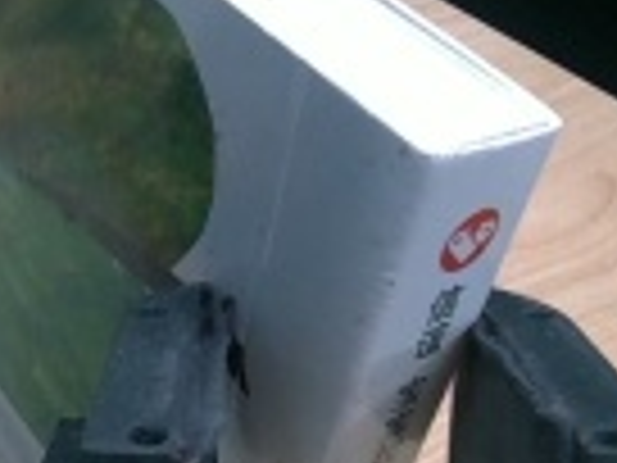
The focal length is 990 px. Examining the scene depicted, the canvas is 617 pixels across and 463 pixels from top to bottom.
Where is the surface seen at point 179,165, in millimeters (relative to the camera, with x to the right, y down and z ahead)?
(-13, -6, 96)

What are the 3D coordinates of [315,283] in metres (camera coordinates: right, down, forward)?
(0.000, 0.005, 0.084)

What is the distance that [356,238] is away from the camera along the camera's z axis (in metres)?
0.079

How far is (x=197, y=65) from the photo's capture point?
9.0cm

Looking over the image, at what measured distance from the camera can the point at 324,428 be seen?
89 millimetres

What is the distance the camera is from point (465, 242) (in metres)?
0.081

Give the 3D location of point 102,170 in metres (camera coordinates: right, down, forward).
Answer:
(-0.024, -0.007, 0.113)

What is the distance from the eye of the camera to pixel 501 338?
8.9 centimetres

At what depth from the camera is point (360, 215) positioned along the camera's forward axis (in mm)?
78

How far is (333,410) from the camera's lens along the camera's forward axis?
87mm

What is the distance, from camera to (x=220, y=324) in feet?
0.298

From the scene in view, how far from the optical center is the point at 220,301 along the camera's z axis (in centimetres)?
9.4
